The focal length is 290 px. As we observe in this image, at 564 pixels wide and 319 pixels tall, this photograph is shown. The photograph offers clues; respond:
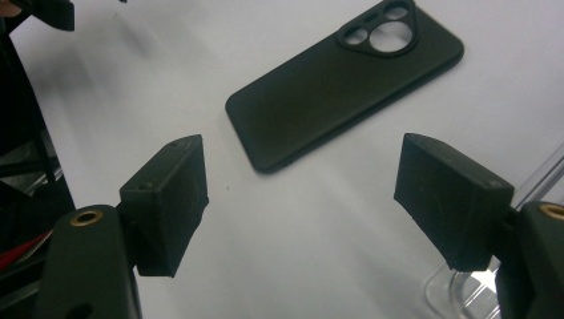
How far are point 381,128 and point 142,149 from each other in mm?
195

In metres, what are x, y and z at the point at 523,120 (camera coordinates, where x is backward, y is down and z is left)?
(-0.167, -0.023, -0.141)

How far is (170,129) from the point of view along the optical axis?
249 millimetres

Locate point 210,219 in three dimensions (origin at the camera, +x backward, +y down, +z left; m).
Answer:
(-0.202, 0.043, 0.049)

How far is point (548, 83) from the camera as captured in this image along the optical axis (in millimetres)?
171

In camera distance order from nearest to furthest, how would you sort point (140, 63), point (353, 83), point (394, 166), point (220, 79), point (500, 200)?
point (500, 200)
point (394, 166)
point (353, 83)
point (220, 79)
point (140, 63)

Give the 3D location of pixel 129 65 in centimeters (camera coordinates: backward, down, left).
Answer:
(-30.3, -9.9, 16.0)

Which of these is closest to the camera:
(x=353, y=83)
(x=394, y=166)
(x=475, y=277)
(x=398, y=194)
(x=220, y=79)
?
(x=398, y=194)

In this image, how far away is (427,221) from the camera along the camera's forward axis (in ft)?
0.299

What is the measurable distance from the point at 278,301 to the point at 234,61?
0.197 meters

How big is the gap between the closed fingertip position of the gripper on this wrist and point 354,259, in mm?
80

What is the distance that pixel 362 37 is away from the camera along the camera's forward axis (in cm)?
22.0

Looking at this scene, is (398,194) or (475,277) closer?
(398,194)

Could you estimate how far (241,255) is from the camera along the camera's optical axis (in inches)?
7.31

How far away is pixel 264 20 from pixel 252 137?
12.9 cm

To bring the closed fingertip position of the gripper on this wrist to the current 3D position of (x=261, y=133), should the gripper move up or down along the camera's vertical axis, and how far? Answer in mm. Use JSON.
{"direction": "up", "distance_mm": 25}

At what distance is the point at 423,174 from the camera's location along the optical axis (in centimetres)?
9.1

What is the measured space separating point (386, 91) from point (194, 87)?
16.4 cm

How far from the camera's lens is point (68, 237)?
62 mm

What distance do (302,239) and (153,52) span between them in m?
0.250

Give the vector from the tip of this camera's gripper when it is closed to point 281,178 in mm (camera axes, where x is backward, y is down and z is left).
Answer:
(-87, 7, 9)

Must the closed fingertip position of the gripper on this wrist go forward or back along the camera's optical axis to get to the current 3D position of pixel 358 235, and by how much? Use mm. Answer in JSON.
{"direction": "forward", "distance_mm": 57}

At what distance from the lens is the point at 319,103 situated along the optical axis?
0.662 feet

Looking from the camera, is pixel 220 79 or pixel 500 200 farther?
pixel 220 79

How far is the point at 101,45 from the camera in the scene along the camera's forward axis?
0.337m

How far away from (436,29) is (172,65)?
230 millimetres
